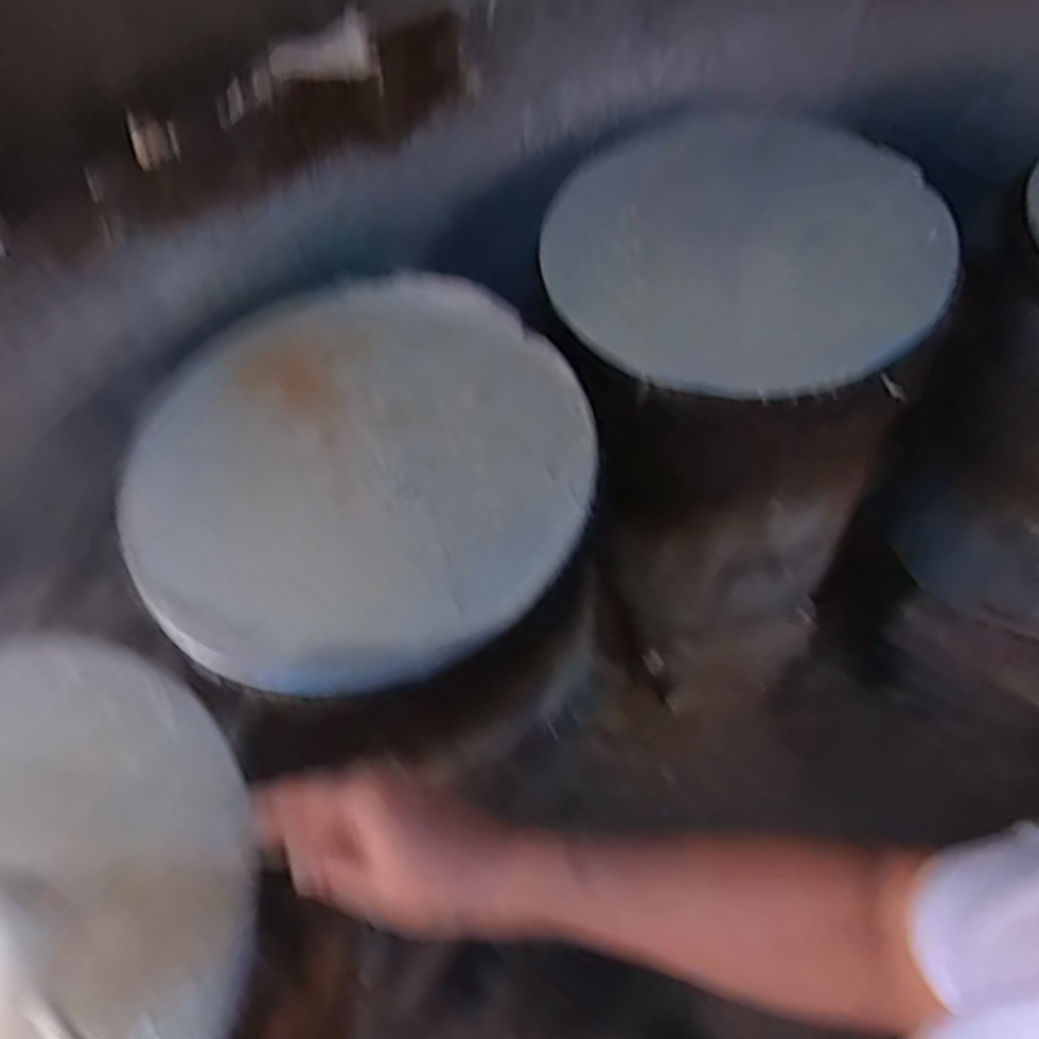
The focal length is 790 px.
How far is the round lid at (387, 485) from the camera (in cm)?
63.7
